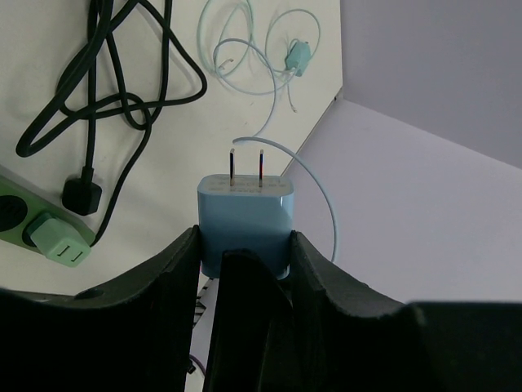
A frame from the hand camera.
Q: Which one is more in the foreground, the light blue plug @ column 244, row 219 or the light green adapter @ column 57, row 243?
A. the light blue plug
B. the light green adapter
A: A
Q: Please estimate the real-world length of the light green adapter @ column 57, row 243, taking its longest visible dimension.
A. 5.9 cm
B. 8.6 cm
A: A
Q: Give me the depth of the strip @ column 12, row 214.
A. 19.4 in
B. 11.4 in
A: B
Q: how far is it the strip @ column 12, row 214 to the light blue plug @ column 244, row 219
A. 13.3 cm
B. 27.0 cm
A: B
